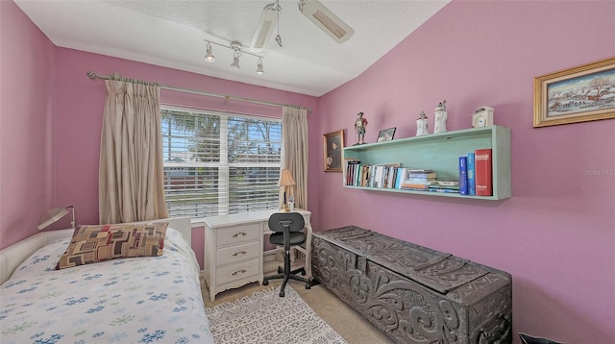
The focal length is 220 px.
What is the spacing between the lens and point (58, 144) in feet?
6.52

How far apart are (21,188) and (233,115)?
1.88m

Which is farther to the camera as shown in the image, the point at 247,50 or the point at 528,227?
the point at 247,50

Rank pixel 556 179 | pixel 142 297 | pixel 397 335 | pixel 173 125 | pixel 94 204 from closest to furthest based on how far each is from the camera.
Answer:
pixel 142 297 < pixel 556 179 < pixel 397 335 < pixel 94 204 < pixel 173 125

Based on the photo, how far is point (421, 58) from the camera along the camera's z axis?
2.03 meters

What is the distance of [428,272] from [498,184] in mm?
736

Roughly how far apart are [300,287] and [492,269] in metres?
1.73

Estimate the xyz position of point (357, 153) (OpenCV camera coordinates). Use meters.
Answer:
(0.61, -0.23, 2.65)

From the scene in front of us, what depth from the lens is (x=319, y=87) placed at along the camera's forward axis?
3.14m

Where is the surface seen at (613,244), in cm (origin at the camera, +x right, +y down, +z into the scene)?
(160, 38, 114)

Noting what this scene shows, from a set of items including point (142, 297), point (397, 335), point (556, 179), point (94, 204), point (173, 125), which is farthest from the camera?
point (173, 125)

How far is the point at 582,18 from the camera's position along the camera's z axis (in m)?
1.22

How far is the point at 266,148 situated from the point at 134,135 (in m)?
1.49

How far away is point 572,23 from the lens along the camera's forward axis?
1.25 m

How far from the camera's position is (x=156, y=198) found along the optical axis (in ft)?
7.43

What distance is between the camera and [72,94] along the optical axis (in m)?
2.03

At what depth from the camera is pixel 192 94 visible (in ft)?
8.38

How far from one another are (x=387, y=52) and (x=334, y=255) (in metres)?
2.18

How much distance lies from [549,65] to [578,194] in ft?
2.56

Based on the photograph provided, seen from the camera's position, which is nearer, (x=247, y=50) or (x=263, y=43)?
(x=263, y=43)

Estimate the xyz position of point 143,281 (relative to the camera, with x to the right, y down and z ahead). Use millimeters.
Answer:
(-946, 630, 1263)

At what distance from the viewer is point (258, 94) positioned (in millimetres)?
2967
